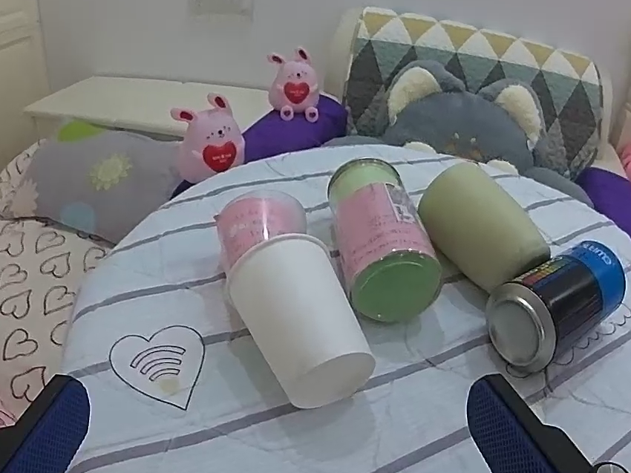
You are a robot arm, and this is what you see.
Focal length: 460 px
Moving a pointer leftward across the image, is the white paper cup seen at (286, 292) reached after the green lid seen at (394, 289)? yes
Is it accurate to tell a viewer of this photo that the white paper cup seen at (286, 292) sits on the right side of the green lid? no
